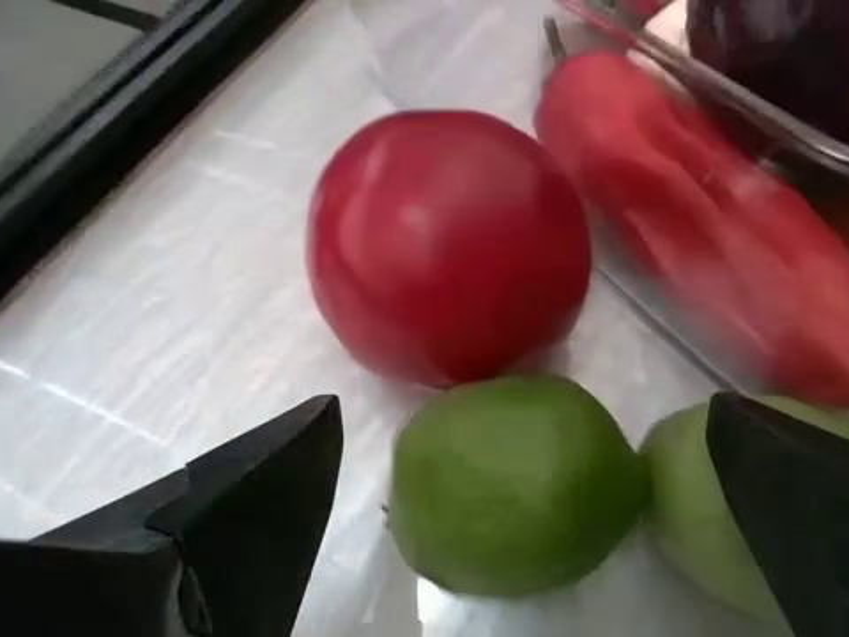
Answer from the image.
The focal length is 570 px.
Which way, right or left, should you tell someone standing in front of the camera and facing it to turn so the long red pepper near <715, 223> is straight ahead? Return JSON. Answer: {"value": "left"}
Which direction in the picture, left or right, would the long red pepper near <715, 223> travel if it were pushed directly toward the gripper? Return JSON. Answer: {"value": "left"}
